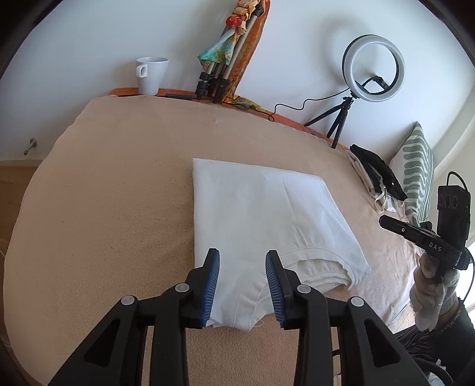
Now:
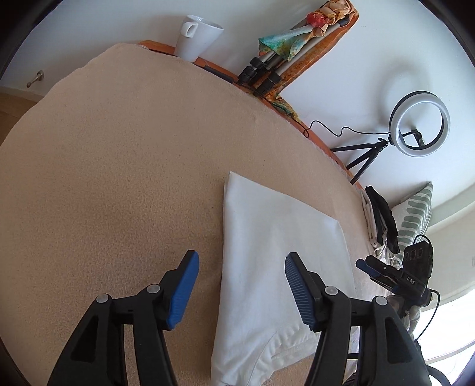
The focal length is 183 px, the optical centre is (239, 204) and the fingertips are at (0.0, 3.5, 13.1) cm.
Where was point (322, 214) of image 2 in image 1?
[297, 173]
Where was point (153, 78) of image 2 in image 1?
[127, 116]
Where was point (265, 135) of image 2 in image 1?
[225, 129]
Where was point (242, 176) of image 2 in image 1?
[205, 159]
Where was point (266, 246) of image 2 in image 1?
[235, 203]
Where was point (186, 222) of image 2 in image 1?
[164, 200]
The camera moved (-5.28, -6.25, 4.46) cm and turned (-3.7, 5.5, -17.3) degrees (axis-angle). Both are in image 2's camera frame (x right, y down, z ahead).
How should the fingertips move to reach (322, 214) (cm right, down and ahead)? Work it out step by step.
Match in image 1: (297, 173)
Lens distortion: too large to triangulate
Depth ≈ 28.7 cm
Right of the camera ≈ 14.0 cm
Down from the camera ≈ 1.6 cm
From the fingertips = (right, down, depth) - fingertips = (14.0, 1.6, 28.7) - (0.0, 3.5, 13.1) = (14.0, -1.9, 15.6) cm
Is that point where the fingertips would close? no
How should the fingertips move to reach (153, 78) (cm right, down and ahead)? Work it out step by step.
Match in image 1: (127, 116)
Lens distortion: too large to triangulate
Depth ≈ 19.2 cm
Right of the camera ≈ -12.2 cm
Down from the camera ≈ -18.0 cm
From the fingertips = (right, down, depth) - fingertips = (-12.2, -18.0, 19.2) - (0.0, 3.5, 13.1) = (-12.2, -21.5, 6.1) cm
Is that point where the fingertips would close? no
